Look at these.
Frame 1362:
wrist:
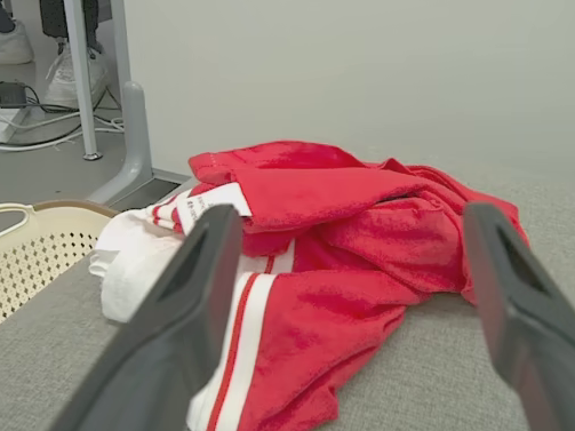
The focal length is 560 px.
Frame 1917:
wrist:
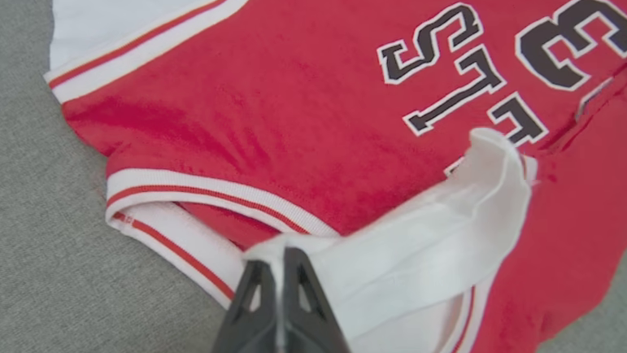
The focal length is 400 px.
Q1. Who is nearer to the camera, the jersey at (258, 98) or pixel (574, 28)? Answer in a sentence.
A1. In the comparison between the jersey at (258, 98) and pixel (574, 28), the closer to the camera is the jersey at (258, 98).

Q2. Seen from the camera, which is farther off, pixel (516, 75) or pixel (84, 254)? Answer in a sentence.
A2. Of the pair pixel (516, 75) and pixel (84, 254), the one farther out is pixel (516, 75).

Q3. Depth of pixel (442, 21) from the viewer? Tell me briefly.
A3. Along the camera's viewing axis, pixel (442, 21) is 8.9 inches out.

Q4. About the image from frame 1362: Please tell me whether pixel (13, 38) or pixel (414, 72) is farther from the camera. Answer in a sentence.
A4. Seen from the camera, of pixel (13, 38) and pixel (414, 72) the further one is pixel (13, 38).

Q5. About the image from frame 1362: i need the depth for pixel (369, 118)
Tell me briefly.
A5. Pixel (369, 118) is at a depth of 33.7 inches.

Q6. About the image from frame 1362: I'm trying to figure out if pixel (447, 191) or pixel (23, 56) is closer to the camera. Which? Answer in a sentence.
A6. From the camera's viewpoint, the closer of pixel (447, 191) and pixel (23, 56) is pixel (447, 191).

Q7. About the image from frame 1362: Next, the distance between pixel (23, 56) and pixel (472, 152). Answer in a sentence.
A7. The direct distance between pixel (23, 56) and pixel (472, 152) works out to 56.6 inches.

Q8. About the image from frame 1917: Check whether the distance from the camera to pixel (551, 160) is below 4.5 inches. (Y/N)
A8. N.

